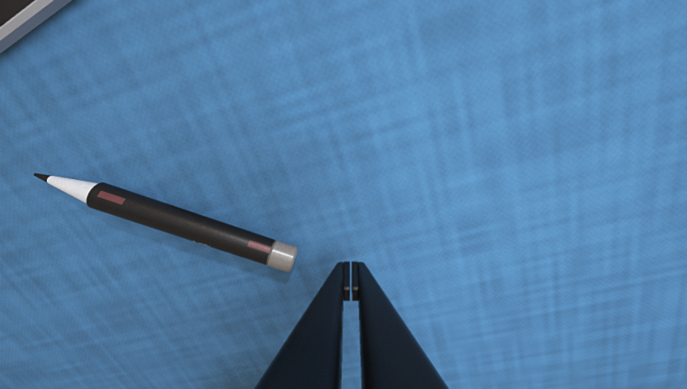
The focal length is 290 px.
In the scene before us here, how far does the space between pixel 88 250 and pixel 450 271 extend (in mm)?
183

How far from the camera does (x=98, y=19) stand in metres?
0.105

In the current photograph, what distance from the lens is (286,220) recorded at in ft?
0.439

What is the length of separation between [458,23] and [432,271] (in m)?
0.106

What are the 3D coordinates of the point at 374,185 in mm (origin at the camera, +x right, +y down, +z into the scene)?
(14, -4, 125)

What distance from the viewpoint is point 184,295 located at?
15.4 centimetres

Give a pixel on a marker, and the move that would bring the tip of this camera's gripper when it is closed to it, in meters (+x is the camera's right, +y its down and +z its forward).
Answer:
(177, 221), offset (-0.075, -0.016, 0.013)

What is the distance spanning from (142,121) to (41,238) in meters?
0.090

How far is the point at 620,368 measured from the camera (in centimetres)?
16.1

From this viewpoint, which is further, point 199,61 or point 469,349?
point 469,349

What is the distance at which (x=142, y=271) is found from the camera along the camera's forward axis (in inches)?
5.88

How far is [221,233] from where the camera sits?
0.126m

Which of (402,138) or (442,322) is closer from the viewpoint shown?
(402,138)

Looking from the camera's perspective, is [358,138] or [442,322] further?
[442,322]

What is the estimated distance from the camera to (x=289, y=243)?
139mm

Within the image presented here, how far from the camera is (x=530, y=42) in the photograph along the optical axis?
0.335 ft

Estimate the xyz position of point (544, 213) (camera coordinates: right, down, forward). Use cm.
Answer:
(8.9, 0.8, 12.7)
